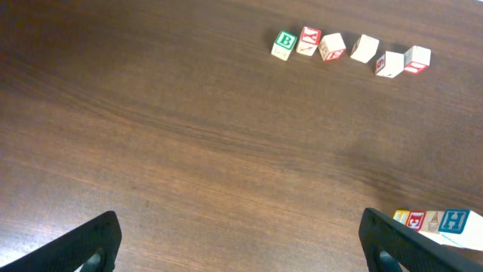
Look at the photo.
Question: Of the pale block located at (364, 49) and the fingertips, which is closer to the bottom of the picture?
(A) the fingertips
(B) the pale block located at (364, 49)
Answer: (A) the fingertips

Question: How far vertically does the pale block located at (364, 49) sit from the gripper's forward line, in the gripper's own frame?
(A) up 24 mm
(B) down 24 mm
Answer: (A) up 24 mm

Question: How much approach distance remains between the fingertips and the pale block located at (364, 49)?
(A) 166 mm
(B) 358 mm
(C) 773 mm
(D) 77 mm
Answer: (B) 358 mm

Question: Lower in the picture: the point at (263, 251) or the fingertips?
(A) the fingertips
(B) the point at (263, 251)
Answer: (B) the point at (263, 251)

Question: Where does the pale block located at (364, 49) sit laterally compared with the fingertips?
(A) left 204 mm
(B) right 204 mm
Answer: (B) right 204 mm

